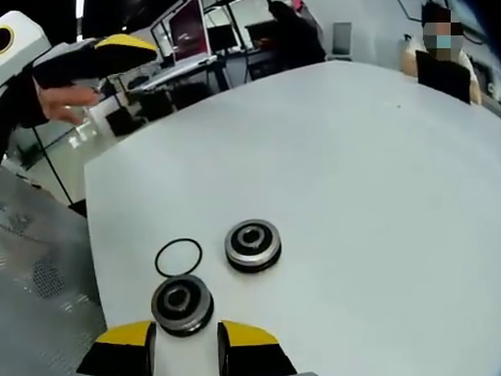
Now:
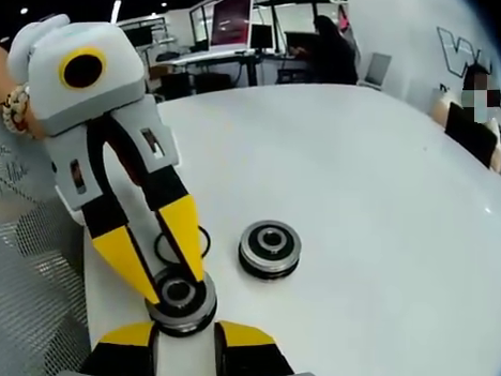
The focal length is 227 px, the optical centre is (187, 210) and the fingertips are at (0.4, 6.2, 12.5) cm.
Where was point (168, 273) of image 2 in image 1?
[168, 284]
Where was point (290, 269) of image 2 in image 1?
[273, 259]
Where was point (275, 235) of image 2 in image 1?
[254, 232]
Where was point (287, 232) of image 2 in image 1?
[264, 227]
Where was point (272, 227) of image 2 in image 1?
[250, 226]
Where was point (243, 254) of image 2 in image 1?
[229, 255]
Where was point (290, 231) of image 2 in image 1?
[267, 225]
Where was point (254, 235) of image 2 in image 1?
[235, 236]
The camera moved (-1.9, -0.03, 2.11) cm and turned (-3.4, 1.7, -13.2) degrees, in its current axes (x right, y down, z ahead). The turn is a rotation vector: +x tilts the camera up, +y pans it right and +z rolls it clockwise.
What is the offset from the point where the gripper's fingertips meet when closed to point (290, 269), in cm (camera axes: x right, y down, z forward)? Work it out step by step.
In image 1: (273, 259)
Lens distortion: too large to triangulate
Estimated depth ≈ 13.1 cm
Right of the camera ≈ 6.6 cm
Down from the camera ≈ 3.7 cm
Offset = (right, down, depth) − fingertips = (6.6, 3.7, 13.1) − (0.4, 6.2, 12.5) = (6.2, -2.5, 0.6) cm
Between the fingers? no
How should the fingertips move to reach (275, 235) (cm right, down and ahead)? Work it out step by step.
In image 1: (254, 232)
Lens distortion: too large to triangulate
Estimated depth ≈ 14.3 cm
Right of the camera ≈ 5.9 cm
Down from the camera ≈ 1.6 cm
Offset = (right, down, depth) − fingertips = (5.9, 1.6, 14.3) − (0.4, 6.2, 12.5) = (5.5, -4.6, 1.8) cm
Between the fingers? no
